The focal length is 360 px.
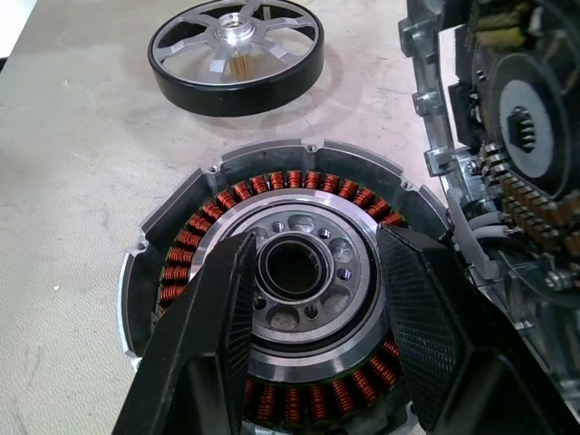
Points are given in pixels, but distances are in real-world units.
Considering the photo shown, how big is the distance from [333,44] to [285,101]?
6.5cm

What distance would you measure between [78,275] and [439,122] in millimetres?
134

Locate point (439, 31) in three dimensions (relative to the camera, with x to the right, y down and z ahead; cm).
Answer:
(3.1, -3.7, 7.3)

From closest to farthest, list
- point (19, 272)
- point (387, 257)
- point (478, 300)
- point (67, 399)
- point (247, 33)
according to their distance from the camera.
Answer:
point (478, 300)
point (387, 257)
point (67, 399)
point (19, 272)
point (247, 33)

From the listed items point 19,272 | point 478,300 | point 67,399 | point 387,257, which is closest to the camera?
point 478,300

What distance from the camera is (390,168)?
0.370ft

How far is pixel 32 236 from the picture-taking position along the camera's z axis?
14.4 centimetres

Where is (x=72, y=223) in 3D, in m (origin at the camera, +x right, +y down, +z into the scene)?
(-0.091, 0.004, 0.149)

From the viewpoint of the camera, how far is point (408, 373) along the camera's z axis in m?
0.073

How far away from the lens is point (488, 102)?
0.067 metres

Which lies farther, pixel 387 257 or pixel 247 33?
pixel 247 33

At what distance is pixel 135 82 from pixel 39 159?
67 millimetres

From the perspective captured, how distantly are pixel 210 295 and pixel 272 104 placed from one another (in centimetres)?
12.3

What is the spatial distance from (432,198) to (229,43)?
4.93 inches

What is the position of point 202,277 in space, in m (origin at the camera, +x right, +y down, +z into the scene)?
(-0.017, 0.013, 0.072)

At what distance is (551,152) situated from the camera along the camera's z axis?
0.171 ft

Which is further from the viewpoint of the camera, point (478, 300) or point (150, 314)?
point (150, 314)

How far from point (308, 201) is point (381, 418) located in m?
0.062

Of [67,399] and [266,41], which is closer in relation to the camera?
[67,399]

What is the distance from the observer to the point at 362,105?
17.6cm

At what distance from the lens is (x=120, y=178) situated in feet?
0.531

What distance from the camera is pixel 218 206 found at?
0.391 ft

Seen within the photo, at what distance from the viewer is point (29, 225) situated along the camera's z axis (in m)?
0.148
